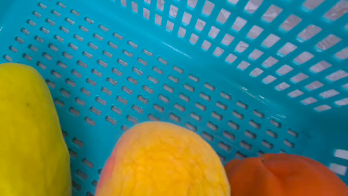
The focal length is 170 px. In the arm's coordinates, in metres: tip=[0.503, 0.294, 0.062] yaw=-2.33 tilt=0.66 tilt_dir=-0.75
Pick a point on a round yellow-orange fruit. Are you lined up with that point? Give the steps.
Round yellow-orange fruit: pixel (158, 182)
Spot straight below the gripper: (153, 191)
Error right in the image ≈ 0.002 m
Error up in the image ≈ 0.013 m
Image right, in the arm's axes = (cos(yaw), sin(yaw)) = (cos(-2.33), sin(-2.33)) = (-0.688, -0.725)
Image up, in the arm's axes = (-sin(yaw), cos(yaw)) = (0.725, -0.688)
Move = error right * image right + error up * image up = 0.002 * (-0.688, -0.725) + 0.013 * (0.725, -0.688) = (0.008, -0.010) m
Goal = tip + move = (0.503, 0.294) + (0.008, -0.010) = (0.511, 0.284) m
Distance to move = sqrt(0.008^2 + (-0.010)^2) = 0.013 m
Lined up (within 0.02 m)? 0.013 < 0.02, so yes
